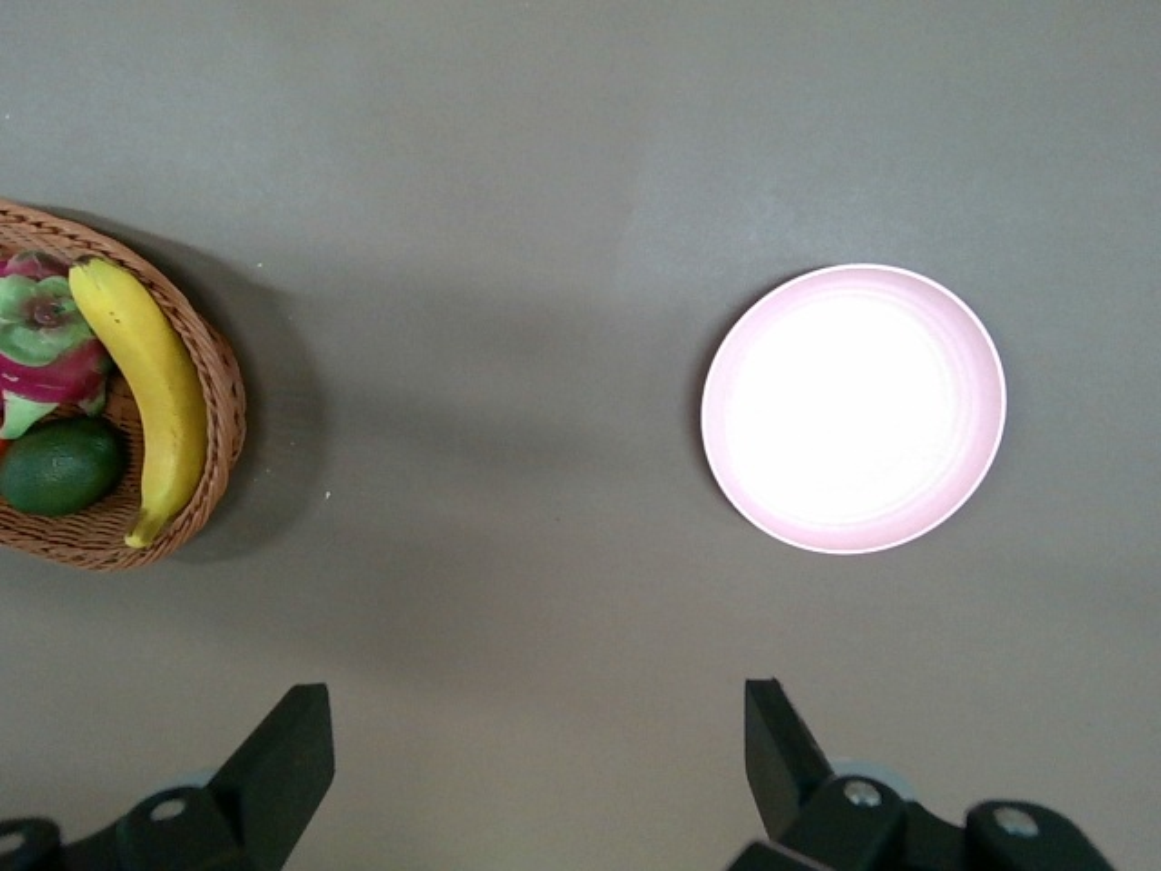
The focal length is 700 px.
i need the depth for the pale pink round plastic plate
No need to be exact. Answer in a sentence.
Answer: The camera is 477 mm from the pale pink round plastic plate.
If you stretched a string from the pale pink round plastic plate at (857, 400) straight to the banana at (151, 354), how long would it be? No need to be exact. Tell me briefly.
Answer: roughly 471 mm
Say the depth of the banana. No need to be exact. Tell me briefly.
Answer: Roughly 456 mm from the viewpoint.
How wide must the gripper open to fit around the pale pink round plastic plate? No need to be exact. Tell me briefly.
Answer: Looks like 197 mm.
